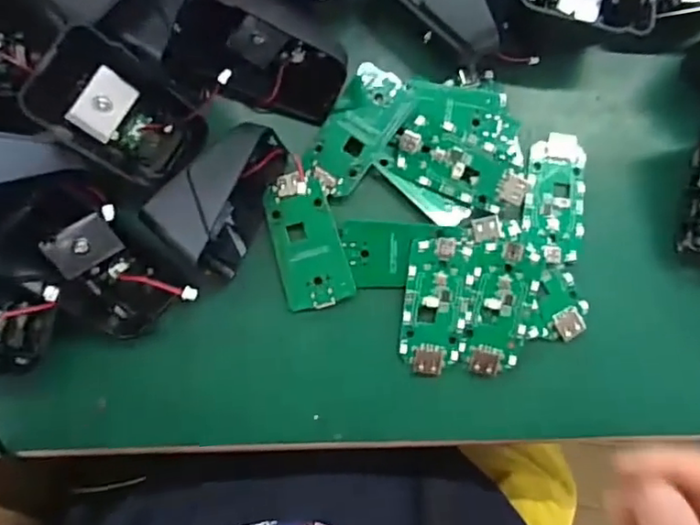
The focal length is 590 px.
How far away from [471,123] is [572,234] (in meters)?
0.075

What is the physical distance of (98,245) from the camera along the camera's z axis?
25.9 centimetres

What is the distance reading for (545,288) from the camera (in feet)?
0.958

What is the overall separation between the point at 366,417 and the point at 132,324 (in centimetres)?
12.0

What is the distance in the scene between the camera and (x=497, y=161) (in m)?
0.281

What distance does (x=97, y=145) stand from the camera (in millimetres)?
266

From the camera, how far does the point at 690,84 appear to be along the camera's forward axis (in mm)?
301

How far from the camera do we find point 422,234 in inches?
11.15

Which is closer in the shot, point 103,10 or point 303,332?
point 103,10

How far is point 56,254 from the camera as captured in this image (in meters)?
0.253

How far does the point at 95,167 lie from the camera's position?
0.252 meters

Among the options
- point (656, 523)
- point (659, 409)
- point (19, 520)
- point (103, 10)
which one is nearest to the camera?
point (656, 523)

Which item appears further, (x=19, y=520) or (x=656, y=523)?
(x=19, y=520)

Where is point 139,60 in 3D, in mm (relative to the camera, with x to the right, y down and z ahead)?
(-88, -85, 253)

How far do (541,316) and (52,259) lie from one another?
224mm

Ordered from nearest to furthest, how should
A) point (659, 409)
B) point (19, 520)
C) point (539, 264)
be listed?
point (539, 264) → point (659, 409) → point (19, 520)

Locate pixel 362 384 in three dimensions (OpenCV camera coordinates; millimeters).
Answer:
(6, 60, 290)

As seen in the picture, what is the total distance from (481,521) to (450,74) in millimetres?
275

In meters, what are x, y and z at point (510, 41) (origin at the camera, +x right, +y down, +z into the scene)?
(0.080, -0.110, 0.291)

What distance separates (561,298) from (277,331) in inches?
5.60

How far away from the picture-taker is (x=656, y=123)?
305 millimetres

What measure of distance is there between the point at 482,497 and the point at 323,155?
249mm

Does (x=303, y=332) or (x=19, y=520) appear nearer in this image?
(x=303, y=332)
